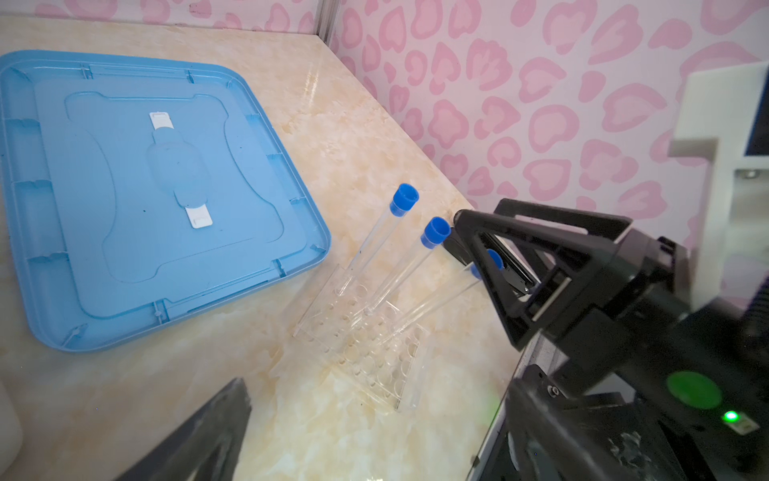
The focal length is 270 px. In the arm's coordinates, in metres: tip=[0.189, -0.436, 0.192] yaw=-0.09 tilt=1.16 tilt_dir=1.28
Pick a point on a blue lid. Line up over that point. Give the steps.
Blue lid: at (137, 199)
Where the gripper would land: (283, 433)
Gap right in the image ≈ -0.178 m
Gap up in the image ≈ 0.178 m
Image right, in the arm's axes = (cos(yaw), sin(yaw)) = (cos(-0.09), sin(-0.09)) = (0.996, -0.090)
Image up, in the arm's axes = (-sin(yaw), cos(yaw)) = (0.090, 0.996)
Move = gap right × image right + gap up × image up = -0.178 × (0.996, -0.090) + 0.178 × (0.090, 0.996) = (-0.161, 0.193) m
Target = tip + move = (0.189, -0.436) + (-0.161, 0.193) = (0.028, -0.243) m
Distance to move = √((-0.161)² + 0.193²) = 0.251 m
Already lined up (within 0.02 m)? 0.251 ≥ 0.02, so no
